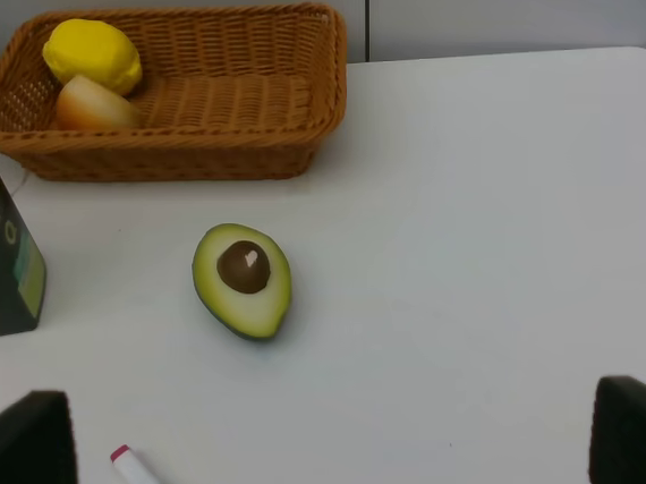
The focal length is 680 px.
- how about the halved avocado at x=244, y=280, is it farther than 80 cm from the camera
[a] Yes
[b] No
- [b] No
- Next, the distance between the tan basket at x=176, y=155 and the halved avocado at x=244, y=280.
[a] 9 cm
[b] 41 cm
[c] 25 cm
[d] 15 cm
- [d] 15 cm
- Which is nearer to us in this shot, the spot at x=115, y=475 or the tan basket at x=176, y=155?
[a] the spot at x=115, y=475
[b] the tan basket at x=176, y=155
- [a] the spot at x=115, y=475
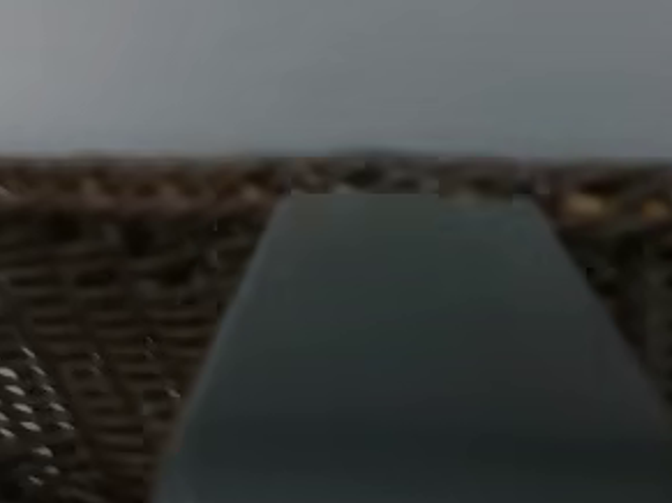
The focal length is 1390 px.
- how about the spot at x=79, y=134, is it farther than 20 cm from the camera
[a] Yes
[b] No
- [a] Yes
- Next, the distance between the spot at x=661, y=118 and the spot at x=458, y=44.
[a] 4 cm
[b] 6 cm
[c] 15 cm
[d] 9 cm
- [b] 6 cm
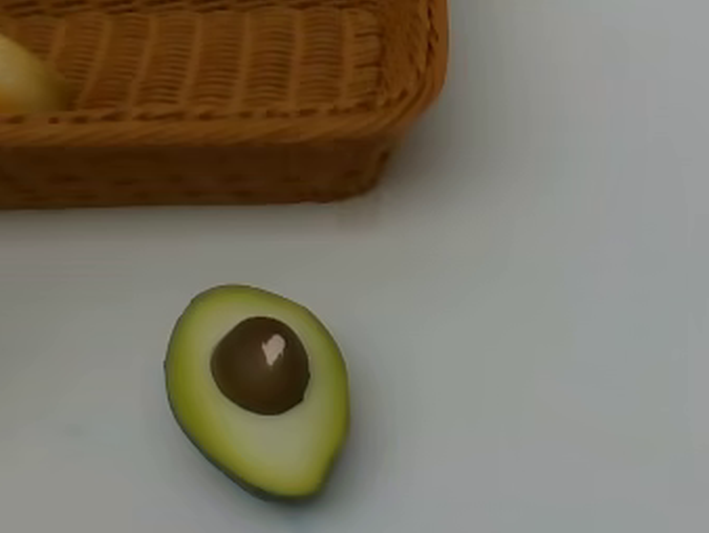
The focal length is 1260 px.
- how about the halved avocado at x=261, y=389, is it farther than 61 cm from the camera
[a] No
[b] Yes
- [a] No
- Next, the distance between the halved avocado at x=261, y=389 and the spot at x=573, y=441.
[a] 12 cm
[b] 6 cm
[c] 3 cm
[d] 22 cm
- [a] 12 cm
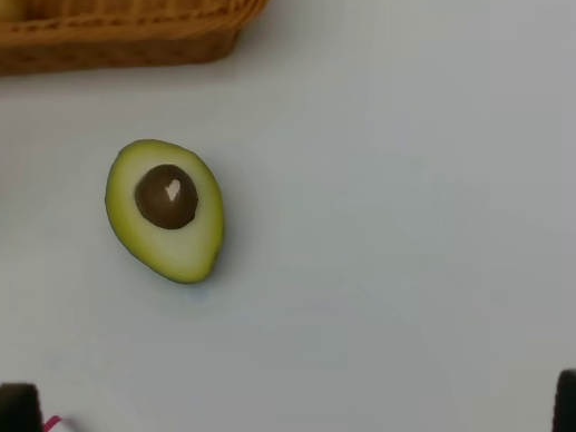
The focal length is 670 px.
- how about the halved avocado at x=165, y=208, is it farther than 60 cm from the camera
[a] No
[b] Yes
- [a] No
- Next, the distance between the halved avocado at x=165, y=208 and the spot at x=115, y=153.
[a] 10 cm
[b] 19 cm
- [a] 10 cm
